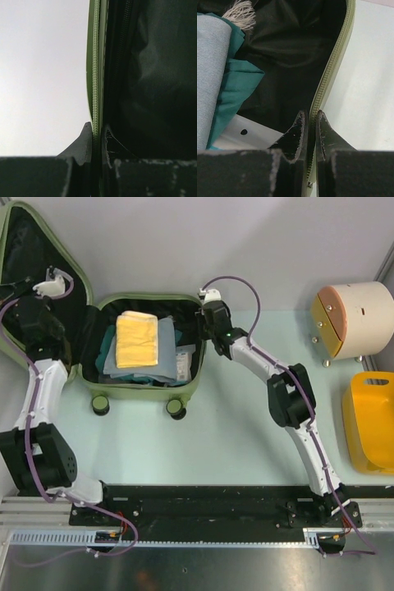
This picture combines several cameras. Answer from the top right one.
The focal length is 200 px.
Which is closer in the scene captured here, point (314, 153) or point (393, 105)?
point (314, 153)

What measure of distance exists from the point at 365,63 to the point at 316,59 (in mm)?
68

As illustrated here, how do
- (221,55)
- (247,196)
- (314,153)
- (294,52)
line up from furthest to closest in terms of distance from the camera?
(294,52) → (221,55) → (314,153) → (247,196)

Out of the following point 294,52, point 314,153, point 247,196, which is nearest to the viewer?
point 247,196

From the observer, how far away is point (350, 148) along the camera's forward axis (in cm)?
8.3

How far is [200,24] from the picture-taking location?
0.208 metres

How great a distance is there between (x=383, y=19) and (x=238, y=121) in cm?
23.4

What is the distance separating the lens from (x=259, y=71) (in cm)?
24.2

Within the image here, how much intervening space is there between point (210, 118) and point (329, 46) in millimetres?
153

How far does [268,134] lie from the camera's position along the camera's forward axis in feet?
0.743

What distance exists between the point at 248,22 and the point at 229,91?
0.089 m

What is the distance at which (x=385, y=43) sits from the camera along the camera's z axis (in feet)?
0.848

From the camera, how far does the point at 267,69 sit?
0.249 metres

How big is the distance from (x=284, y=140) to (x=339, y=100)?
0.559ft

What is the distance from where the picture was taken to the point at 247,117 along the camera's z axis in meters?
0.243

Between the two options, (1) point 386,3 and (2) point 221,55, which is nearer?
(2) point 221,55

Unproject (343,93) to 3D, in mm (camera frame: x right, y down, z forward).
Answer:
(61, -7, 253)

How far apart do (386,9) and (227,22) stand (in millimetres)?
213

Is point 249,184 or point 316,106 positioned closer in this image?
point 249,184

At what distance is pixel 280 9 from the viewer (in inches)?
10.25

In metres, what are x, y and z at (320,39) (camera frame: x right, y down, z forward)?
(0.032, -0.073, 0.247)

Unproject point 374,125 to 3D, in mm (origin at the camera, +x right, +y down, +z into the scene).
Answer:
(95, 32, 237)

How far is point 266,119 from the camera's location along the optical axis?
23.6 cm
